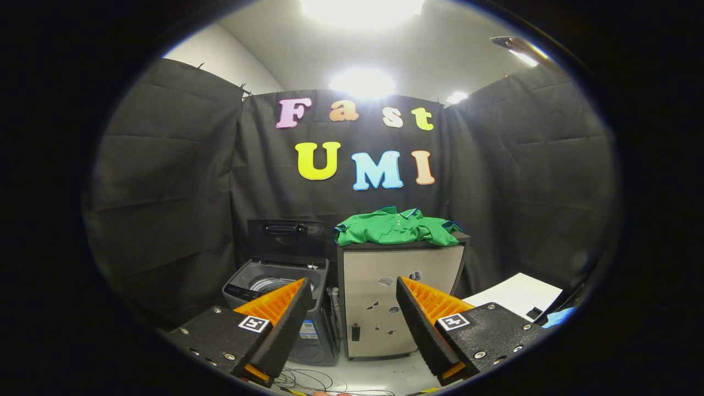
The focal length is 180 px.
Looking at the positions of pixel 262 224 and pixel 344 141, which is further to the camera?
pixel 344 141

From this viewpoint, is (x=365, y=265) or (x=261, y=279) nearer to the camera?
(x=365, y=265)

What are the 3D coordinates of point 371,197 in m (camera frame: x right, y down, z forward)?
(0.105, -0.062, 1.247)

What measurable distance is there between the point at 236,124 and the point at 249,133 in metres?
0.17

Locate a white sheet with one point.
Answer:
(520,294)

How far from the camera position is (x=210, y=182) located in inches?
32.10

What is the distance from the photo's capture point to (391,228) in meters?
0.53

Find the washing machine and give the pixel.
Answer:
[318, 342]

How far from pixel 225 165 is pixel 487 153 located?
177.0 cm

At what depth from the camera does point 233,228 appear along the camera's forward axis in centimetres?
98.6

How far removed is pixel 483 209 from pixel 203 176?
1.77 m

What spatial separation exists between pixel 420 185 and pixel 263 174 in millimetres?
1113

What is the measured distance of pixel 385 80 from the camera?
85.74 inches

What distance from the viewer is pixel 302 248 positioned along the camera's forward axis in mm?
705

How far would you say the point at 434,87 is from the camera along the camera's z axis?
218.3 cm

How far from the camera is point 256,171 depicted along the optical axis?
3.440 feet

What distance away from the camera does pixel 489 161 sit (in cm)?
94.6

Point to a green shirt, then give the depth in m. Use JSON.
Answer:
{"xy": [396, 226], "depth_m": 0.549}

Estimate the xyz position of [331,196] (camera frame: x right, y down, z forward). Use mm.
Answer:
(-169, -70, 1233)

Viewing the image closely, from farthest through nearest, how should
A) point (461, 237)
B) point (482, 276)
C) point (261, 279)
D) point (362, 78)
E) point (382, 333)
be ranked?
point (362, 78) > point (482, 276) > point (261, 279) > point (382, 333) > point (461, 237)

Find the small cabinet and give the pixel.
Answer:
[393,300]

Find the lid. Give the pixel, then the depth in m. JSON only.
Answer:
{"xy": [286, 239], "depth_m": 0.700}
